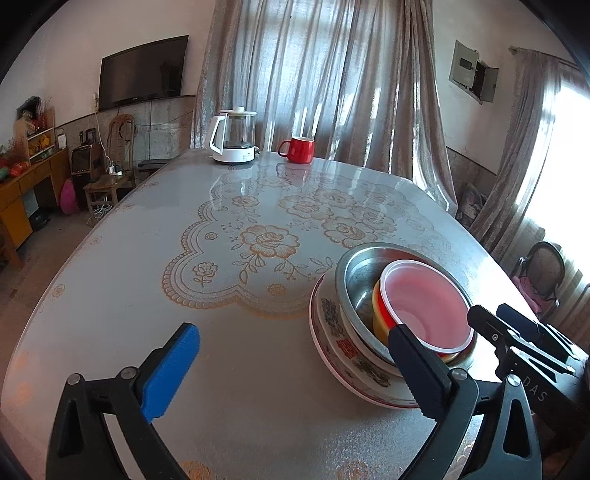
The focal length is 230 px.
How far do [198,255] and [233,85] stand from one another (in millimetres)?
1803

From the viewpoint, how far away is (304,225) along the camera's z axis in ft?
1.333

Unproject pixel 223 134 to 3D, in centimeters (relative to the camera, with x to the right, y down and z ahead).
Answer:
(-19.9, -35.4, 55.9)

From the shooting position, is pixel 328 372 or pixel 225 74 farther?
pixel 225 74

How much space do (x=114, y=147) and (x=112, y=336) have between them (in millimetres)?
2315

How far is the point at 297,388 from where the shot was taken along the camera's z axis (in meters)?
0.181

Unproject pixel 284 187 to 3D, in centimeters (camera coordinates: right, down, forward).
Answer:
(-2.0, -17.3, 53.9)

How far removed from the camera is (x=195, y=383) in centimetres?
16.6

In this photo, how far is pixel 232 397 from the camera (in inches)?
6.46

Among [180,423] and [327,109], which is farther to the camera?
[327,109]

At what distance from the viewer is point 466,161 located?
1.920 metres

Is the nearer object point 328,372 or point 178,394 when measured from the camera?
point 178,394

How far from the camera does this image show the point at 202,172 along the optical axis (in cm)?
55.4

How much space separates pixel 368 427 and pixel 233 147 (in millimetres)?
701

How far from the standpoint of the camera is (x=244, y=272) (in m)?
0.287

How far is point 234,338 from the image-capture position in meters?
0.211

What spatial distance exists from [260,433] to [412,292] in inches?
8.53

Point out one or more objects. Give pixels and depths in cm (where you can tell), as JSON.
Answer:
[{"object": "bright window", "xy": [568, 155]}, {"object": "dark television", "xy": [144, 72]}, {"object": "glass kettle", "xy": [234, 137]}, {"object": "yellow bowl", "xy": [377, 325], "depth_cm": 18.1}, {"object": "grey wall box", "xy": [474, 76]}, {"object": "wooden cabinet", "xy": [21, 189]}]
